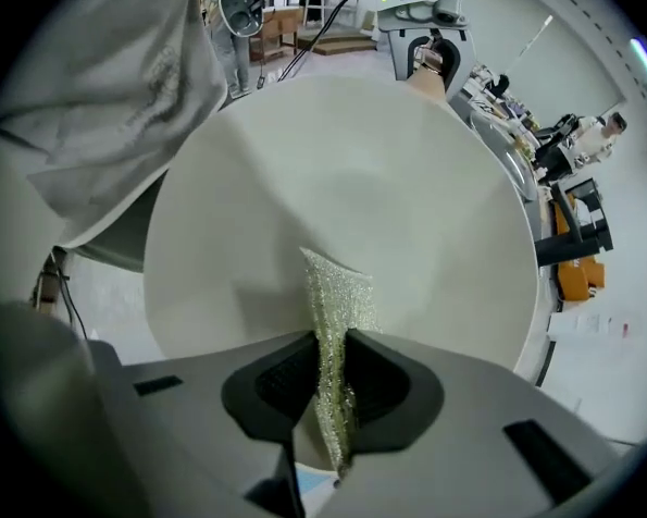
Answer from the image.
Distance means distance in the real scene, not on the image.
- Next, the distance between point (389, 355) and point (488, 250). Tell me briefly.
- Going straight from point (389, 355) to point (488, 250) covers 19.4 cm.
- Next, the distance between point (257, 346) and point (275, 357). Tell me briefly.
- Going straight from point (257, 346) to point (275, 357) covers 1.4 cm.
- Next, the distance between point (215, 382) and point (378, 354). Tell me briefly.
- Going straight from point (215, 382) to point (378, 354) covers 7.0 cm.
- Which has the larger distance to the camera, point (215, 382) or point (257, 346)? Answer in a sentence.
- Measured from the camera, the farther of point (215, 382) and point (257, 346) is point (257, 346).
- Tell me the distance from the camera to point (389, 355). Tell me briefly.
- The photo places point (389, 355) at a depth of 6.7 cm.
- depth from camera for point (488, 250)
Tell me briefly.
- Point (488, 250) sits 14.6 cm from the camera.
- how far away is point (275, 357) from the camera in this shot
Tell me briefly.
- The z-distance from the camera to point (275, 357) is 6.9 cm.
